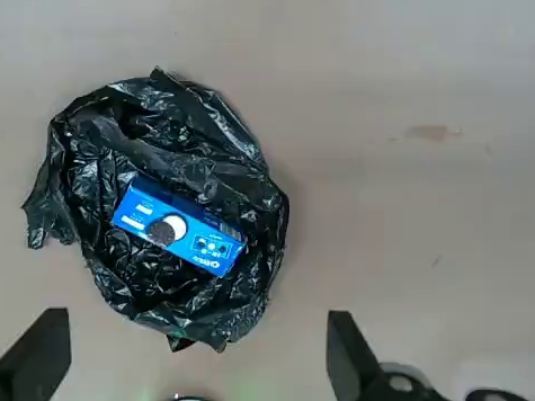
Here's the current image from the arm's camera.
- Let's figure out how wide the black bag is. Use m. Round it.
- Around 0.37 m.
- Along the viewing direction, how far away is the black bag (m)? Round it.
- Around 0.52 m.
